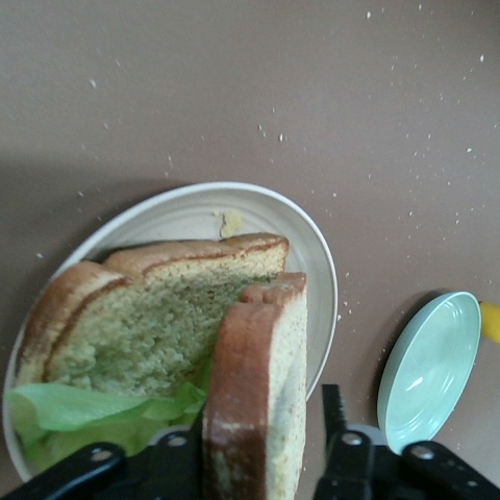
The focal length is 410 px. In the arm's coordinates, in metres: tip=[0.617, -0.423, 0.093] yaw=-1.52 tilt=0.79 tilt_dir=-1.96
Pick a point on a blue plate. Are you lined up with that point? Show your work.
Blue plate: at (430, 359)
Spot straight below the gripper: (276, 407)
Offset right in the image ≈ 0.305 m
Offset up in the image ≈ -0.187 m (measured parallel to the ground, though from here the point appears above the landing spot)
Image right, in the arm's axes = (cos(yaw), sin(yaw)) = (cos(-1.52), sin(-1.52)) = (0.051, -0.999)
Image up, in the arm's axes = (-sin(yaw), cos(yaw)) = (0.999, 0.051)
Move = offset right * image right + offset up * image up = 0.305 * (0.051, -0.999) + (-0.187) * (0.999, 0.051) = (-0.171, -0.314) m
New position = tip + move = (0.617, -0.423) + (-0.171, -0.314) = (0.446, -0.737) m
Distance to move = sqrt((-0.171)^2 + (-0.314)^2) = 0.358 m
Lined up (within 0.02 m)? 0.358 >= 0.02, so no
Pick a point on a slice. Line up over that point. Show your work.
Slice: at (257, 395)
Spot straight below the gripper: (276, 407)
Offset right in the image ≈ -0.024 m
Offset up in the image ≈ 0.036 m
Image right, in the arm's axes = (cos(yaw), sin(yaw)) = (cos(-1.52), sin(-1.52)) = (0.051, -0.999)
Image up, in the arm's axes = (-sin(yaw), cos(yaw)) = (0.999, 0.051)
Move = offset right * image right + offset up * image up = -0.024 * (0.051, -0.999) + 0.036 * (0.999, 0.051) = (0.035, 0.026) m
New position = tip + move = (0.617, -0.423) + (0.035, 0.026) = (0.652, -0.397) m
Distance to move = sqrt(0.035^2 + 0.026^2) = 0.044 m
Lined up before the move (within 0.02 m)? 0.044 >= 0.02, so no
